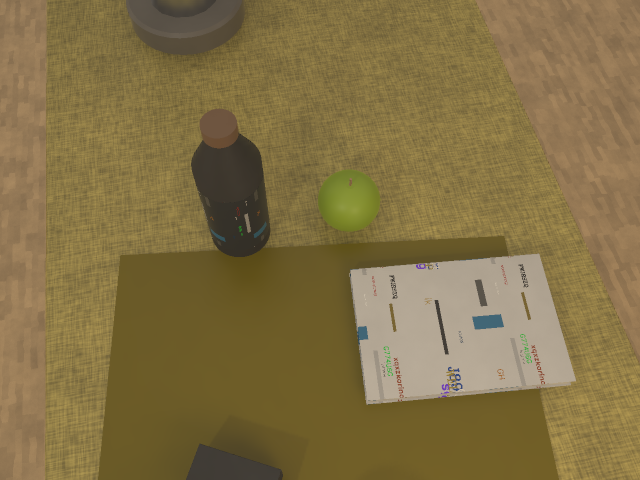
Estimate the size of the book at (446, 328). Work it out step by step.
True span ≈ 19.1 cm
Opposite edges: (358, 337), (557, 318)
Span in pixels = √((557 − 358)² + (337 − 318)²) = 200 px
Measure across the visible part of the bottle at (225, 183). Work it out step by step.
True span ≈ 5.9 cm
Opposite edges: (198, 192), (263, 173)
Span in pixels = √((263 − 198)² + (192 − 173)²) = 68 px
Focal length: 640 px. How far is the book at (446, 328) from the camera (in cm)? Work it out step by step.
Distance from the camera = focal length × true span / span in pixels = 640 × 19.1 / 200 = 61.1 cm
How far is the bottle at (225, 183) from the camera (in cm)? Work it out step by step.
Distance from the camera = focal length × true span / span in pixels = 640 × 5.9 / 68 = 55.5 cm
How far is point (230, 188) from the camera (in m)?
0.540
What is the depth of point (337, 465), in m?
0.553
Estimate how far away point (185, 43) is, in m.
0.762
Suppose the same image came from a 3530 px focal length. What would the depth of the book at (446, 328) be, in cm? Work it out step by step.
Distance from the camera = focal length × true span / span in pixels = 3530 × 19.1 / 200 = 337.1 cm
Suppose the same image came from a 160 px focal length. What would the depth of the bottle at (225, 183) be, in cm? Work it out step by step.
Distance from the camera = focal length × true span / span in pixels = 160 × 5.9 / 68 = 13.9 cm
